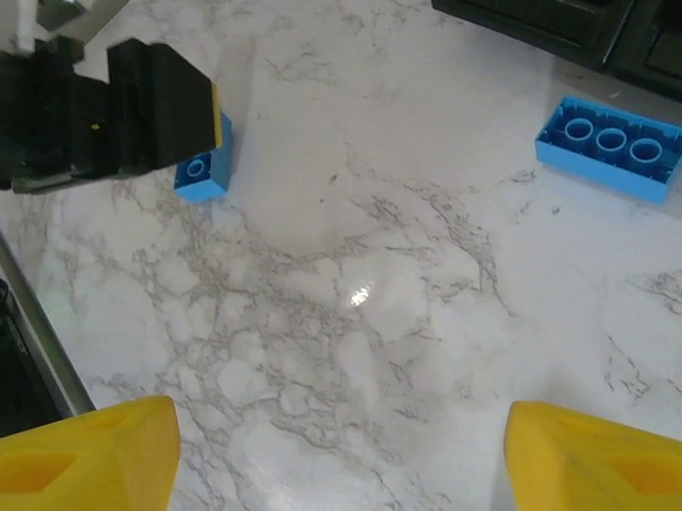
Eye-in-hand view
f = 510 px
<question>Based on this photo, does the end effector appear right of the blue lego located at (635, 154)? Write 1 for yes and 0 for no.</question>
<answer>0</answer>
<question>Considering only the image, should the small blue brick located at (203, 177) be slid left or right to align with the gripper?</question>
<answer>Right.</answer>
